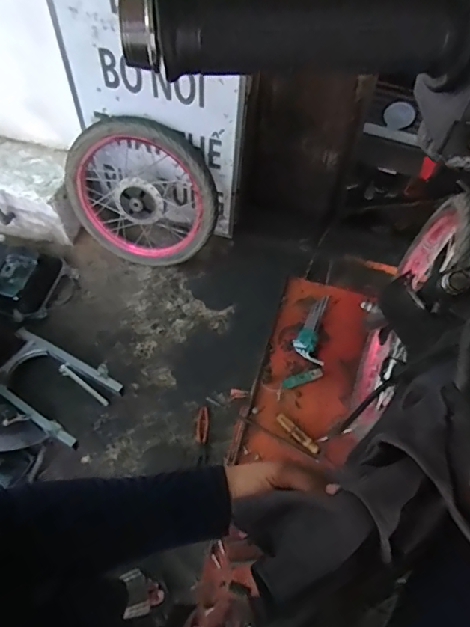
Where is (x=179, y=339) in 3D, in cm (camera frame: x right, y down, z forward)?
(-19.7, 9.2, 167.2)

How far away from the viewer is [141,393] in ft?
5.158

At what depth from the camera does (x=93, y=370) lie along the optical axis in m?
1.464

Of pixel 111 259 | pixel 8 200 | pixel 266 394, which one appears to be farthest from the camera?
pixel 111 259

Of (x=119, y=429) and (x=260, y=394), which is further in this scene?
(x=119, y=429)

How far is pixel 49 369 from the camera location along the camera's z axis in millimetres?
1537

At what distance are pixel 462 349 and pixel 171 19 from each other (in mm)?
432

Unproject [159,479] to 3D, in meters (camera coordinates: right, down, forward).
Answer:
(-0.075, 0.167, 0.468)

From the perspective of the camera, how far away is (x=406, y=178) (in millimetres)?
2082

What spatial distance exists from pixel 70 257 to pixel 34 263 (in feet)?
0.717

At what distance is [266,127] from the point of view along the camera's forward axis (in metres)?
1.619

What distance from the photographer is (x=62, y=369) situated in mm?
1505

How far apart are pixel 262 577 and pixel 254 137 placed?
1523 mm

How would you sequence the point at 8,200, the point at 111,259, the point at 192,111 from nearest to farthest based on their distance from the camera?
the point at 192,111
the point at 8,200
the point at 111,259

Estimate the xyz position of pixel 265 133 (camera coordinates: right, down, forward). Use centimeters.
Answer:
(10.7, -63.4, 164.8)

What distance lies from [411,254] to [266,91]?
30.78 inches

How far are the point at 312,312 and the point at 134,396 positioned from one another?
26.85 inches

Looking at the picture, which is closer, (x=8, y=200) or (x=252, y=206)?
(x=8, y=200)

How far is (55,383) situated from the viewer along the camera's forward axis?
154.2 cm

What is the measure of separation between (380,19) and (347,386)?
1031 millimetres

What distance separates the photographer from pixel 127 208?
1.638 metres

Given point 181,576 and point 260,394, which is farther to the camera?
point 260,394

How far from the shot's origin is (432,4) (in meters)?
0.180
